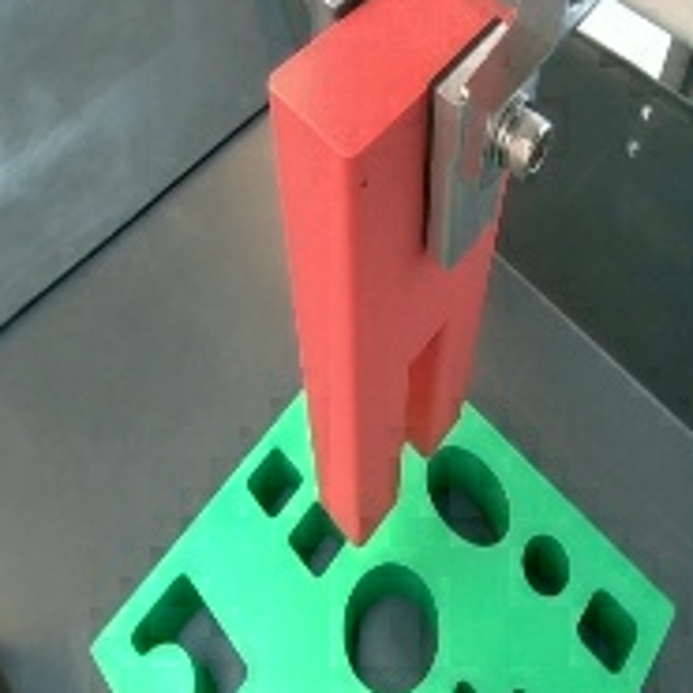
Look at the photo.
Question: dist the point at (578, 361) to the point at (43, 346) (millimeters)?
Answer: 425 millimeters

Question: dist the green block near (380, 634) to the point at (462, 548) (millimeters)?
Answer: 73 millimeters

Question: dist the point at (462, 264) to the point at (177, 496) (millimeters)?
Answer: 317 millimeters

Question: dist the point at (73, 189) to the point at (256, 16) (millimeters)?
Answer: 211 millimeters

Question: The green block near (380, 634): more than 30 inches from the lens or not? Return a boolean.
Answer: False

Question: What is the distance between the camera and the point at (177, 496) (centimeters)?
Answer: 42.2 centimeters

